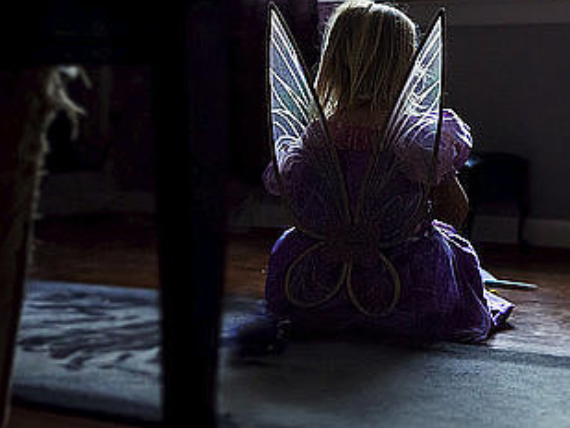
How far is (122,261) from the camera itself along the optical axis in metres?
3.90

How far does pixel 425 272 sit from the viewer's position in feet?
8.80

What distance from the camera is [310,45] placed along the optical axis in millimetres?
4478

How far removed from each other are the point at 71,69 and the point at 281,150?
4.65ft

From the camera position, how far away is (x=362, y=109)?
2767mm

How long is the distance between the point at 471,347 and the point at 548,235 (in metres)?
1.61

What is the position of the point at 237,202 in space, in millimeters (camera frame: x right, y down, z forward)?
(-162, -41, 4557)

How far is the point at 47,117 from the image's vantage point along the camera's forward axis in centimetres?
153

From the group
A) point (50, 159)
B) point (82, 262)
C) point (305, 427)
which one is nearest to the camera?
point (305, 427)

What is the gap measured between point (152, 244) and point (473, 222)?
1015 millimetres

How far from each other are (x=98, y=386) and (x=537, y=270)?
1.65 metres

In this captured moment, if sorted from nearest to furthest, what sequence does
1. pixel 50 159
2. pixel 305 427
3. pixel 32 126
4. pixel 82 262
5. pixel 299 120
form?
pixel 32 126
pixel 305 427
pixel 299 120
pixel 82 262
pixel 50 159

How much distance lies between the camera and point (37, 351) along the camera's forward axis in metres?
2.64

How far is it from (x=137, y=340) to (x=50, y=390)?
458 millimetres

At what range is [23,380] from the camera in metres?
2.37

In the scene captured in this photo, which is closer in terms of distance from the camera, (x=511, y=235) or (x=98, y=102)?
(x=511, y=235)

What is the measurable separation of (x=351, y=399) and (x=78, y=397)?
0.45m

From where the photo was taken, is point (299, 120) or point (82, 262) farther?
point (82, 262)

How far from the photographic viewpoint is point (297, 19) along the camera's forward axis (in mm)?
4444

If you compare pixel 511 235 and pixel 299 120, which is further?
pixel 511 235

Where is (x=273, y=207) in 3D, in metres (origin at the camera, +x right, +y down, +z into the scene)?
(-0.04, -0.02, 4.61)

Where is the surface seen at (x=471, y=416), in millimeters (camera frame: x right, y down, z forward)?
(286, 310, 2039)

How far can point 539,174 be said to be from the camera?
413 centimetres
